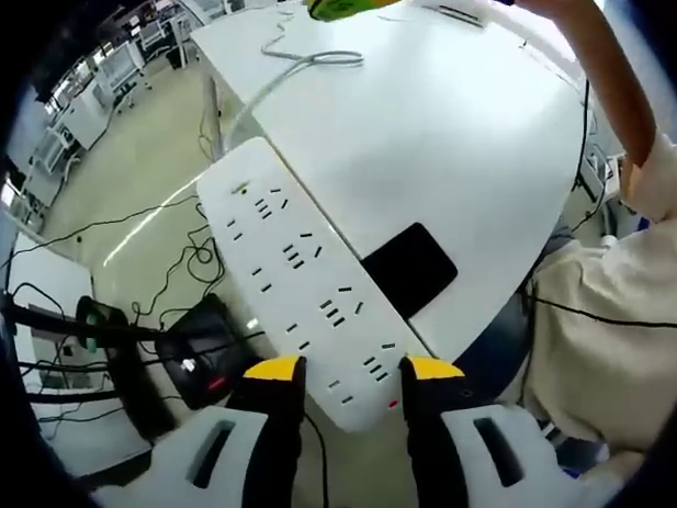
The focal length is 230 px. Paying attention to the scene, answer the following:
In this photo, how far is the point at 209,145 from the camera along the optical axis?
3.751 feet

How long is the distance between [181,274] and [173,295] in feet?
0.354

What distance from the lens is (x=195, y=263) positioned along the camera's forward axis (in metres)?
0.914

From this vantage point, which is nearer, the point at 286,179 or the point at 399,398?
the point at 399,398

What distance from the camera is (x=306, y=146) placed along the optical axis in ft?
0.608

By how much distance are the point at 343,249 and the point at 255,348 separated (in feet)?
2.790

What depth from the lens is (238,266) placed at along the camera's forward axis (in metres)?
0.143

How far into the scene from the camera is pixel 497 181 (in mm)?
180

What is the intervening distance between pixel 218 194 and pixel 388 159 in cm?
14.2

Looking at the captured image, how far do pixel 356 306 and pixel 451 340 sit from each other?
0.242 ft

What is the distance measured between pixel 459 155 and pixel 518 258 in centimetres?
11.3

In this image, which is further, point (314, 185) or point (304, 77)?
point (304, 77)

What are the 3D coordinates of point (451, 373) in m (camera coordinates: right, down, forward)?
(0.045, 0.049, 0.076)

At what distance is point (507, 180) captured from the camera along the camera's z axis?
18.2cm

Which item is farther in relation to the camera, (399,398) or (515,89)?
(515,89)

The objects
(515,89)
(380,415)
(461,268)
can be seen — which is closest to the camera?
(380,415)

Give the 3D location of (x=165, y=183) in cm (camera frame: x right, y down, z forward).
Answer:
(-105.6, -41.7, 105.8)

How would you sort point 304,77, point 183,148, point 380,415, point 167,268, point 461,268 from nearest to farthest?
point 380,415 < point 461,268 < point 304,77 < point 167,268 < point 183,148

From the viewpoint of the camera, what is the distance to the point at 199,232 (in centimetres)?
96.0

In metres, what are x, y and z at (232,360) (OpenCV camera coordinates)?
(-0.414, 0.409, 0.754)

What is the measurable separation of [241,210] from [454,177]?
0.178 metres

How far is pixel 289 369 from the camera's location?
0.296 feet

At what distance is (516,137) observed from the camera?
0.208 metres
